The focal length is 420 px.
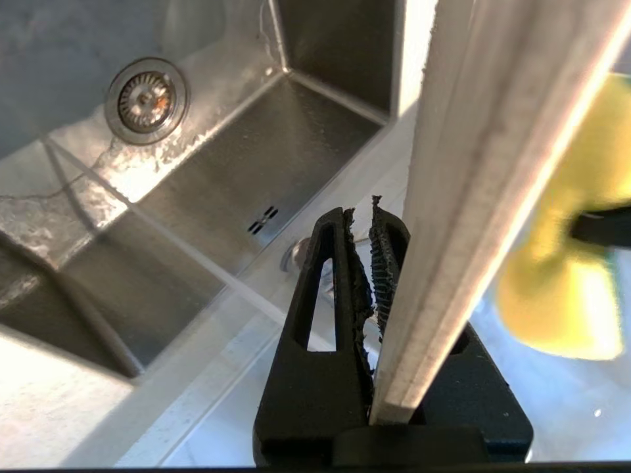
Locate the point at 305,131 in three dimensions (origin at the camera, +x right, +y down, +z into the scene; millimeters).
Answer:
(-16, -164, 658)

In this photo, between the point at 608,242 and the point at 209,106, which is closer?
the point at 608,242

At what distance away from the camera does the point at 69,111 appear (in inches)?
18.71

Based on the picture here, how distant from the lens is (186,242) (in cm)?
57.9

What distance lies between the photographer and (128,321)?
0.54m

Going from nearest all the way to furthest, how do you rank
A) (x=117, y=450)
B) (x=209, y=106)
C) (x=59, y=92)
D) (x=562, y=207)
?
1. (x=562, y=207)
2. (x=59, y=92)
3. (x=117, y=450)
4. (x=209, y=106)

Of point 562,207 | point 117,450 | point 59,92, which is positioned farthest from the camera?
point 117,450

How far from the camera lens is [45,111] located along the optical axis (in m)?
0.46

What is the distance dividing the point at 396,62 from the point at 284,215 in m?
0.25

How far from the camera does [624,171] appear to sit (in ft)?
0.35

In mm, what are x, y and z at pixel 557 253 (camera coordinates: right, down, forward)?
(77, 5, 134)

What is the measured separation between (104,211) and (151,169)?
0.284ft

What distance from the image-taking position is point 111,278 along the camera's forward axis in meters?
0.56

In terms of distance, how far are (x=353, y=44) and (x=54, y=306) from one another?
498 millimetres

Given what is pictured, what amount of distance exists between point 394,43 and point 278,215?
10.71 inches

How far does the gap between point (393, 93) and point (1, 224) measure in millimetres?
522

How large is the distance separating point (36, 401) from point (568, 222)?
0.43 m

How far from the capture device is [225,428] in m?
0.55

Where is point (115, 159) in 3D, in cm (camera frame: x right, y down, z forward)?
(-26.3, -10.1, 55.6)

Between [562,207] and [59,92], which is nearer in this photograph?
[562,207]

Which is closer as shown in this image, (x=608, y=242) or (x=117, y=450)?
(x=608, y=242)

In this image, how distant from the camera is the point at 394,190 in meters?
0.68

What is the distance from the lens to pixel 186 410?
56.2cm
